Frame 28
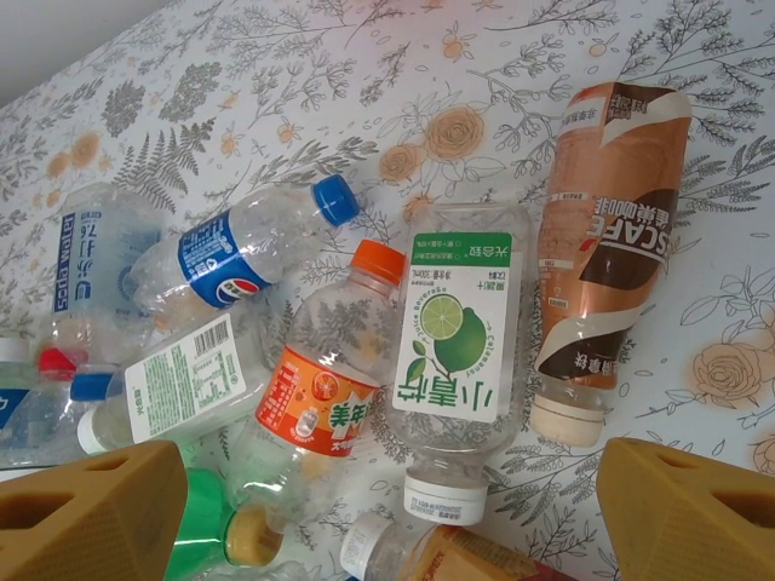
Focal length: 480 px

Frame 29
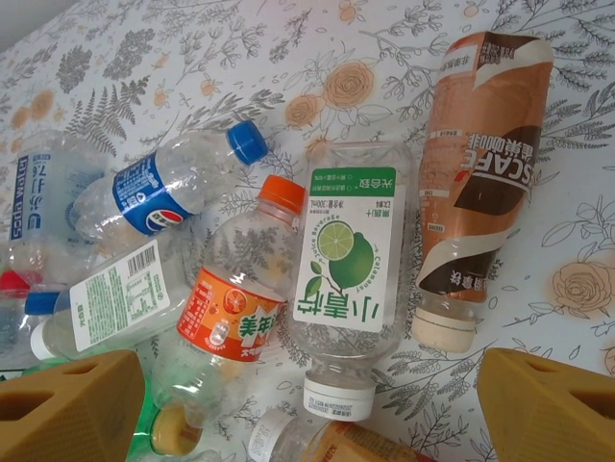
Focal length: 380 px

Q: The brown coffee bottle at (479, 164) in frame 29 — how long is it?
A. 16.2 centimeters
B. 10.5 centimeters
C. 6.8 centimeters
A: A
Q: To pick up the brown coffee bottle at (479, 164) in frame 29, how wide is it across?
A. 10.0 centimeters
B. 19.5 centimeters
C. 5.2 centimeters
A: C
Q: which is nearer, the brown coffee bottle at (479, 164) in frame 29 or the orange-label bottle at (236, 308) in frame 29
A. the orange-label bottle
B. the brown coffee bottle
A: B
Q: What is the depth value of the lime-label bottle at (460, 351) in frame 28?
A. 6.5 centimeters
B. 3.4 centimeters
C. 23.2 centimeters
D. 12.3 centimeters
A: C
